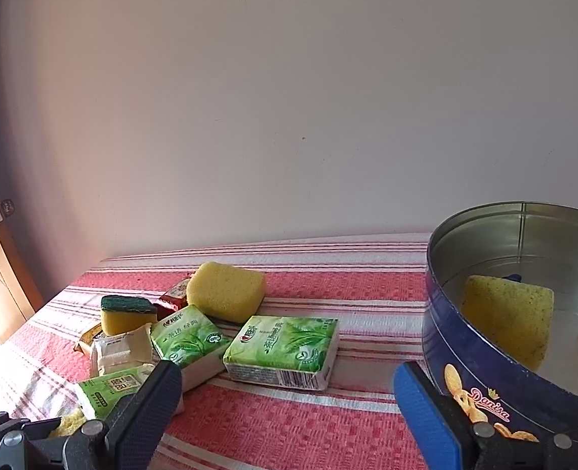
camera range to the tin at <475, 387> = 12.0 cm.
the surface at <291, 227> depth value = 41.8 cm.
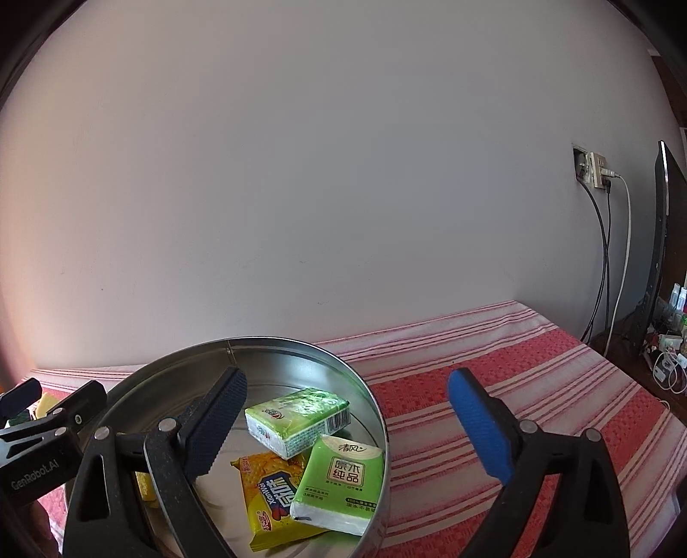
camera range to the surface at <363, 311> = 36.9 cm.
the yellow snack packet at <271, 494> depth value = 12.7 cm.
